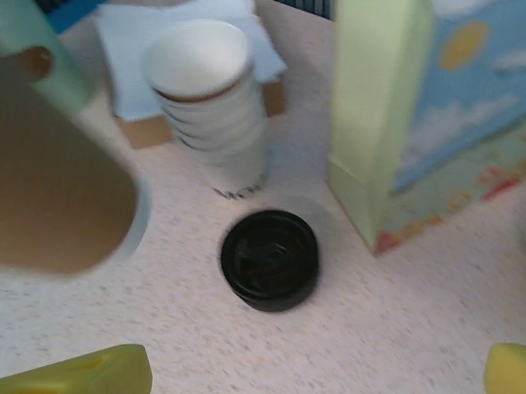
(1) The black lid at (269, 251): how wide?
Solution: About 9.0 centimeters across.
